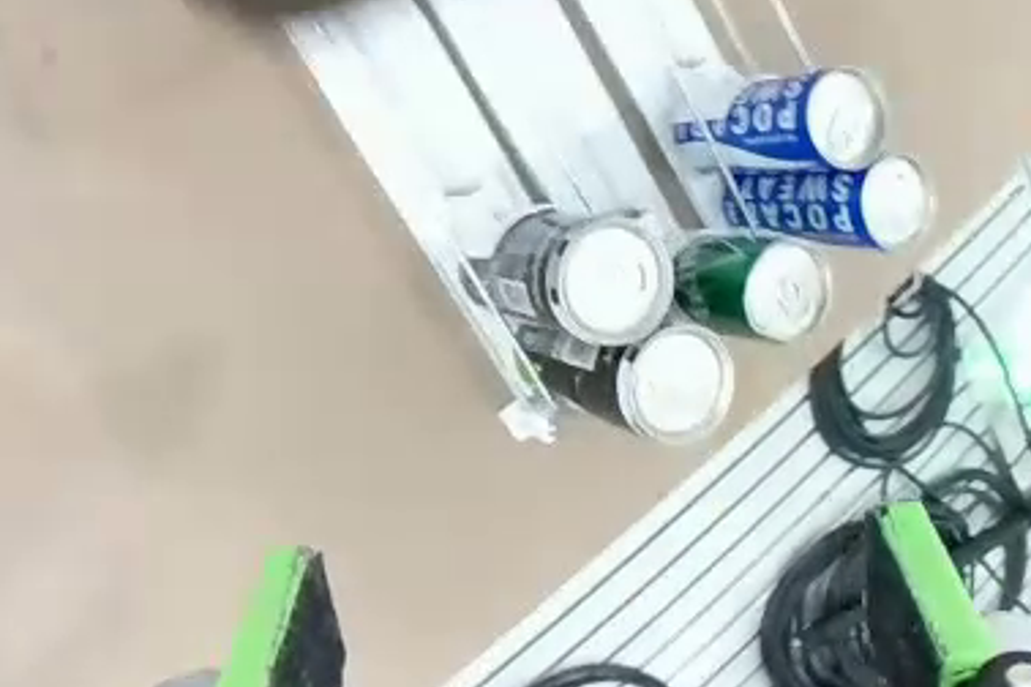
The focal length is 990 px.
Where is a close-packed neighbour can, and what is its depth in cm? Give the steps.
Pixel: (822, 118)
Opposite edges: (780, 77), (780, 162)
Size in the image = 162 − 77 = 85 px
Actual size ≈ 4.3 cm
Distance from the camera = focal length × actual size / size in the image = 990 × 4.3 / 85 = 50.1 cm
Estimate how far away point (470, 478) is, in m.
0.541
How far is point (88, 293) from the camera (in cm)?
44.4
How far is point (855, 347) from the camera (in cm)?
84.1
